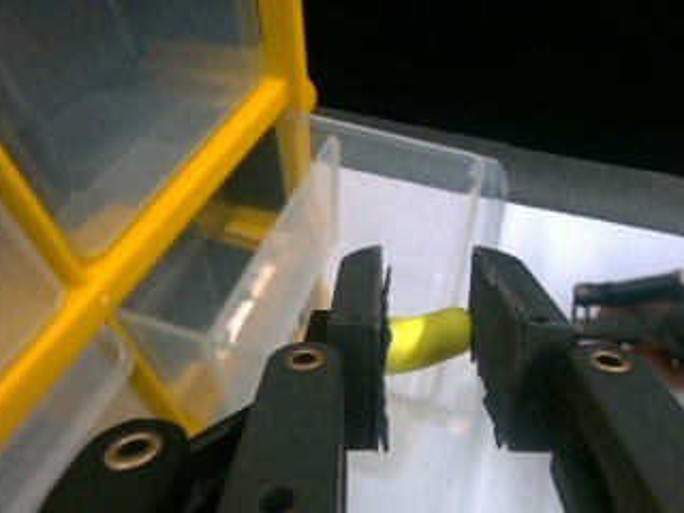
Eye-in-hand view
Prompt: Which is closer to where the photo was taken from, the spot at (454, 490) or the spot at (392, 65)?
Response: Looking at the spot at (454, 490) and the spot at (392, 65), what sits nearer the lens is the spot at (454, 490).

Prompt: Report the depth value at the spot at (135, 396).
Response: The estimated depth of the spot at (135, 396) from the camera is 15.9 centimeters.

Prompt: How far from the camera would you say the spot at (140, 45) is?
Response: The spot at (140, 45) is at a depth of 13.0 centimeters.

